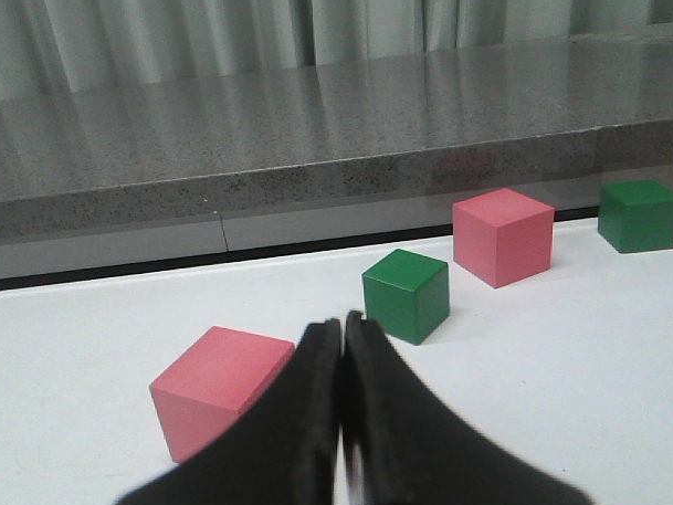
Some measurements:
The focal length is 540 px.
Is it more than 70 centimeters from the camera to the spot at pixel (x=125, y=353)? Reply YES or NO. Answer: NO.
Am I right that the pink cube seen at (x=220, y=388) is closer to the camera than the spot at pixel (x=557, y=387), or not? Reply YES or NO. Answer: YES.
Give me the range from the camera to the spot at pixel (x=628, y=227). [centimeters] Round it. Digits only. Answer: 48
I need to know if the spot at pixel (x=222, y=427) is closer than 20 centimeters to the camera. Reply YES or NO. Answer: NO.
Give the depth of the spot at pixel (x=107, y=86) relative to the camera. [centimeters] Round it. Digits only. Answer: 111
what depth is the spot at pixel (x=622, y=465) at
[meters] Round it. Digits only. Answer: 0.30
